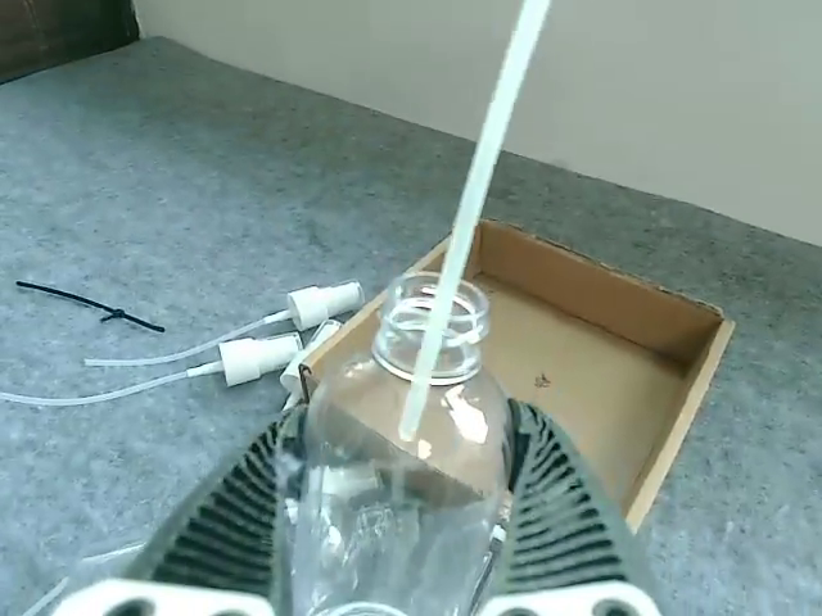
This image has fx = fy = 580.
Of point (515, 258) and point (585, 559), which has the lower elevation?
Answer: Point (515, 258)
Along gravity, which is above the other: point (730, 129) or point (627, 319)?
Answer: Point (730, 129)
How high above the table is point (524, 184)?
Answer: ~0 millimeters
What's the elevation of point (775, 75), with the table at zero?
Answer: ~103 millimeters
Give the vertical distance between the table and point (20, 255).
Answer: ~0 millimeters
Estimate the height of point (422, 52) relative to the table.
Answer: ~61 millimeters
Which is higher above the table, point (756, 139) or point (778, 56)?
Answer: Point (778, 56)
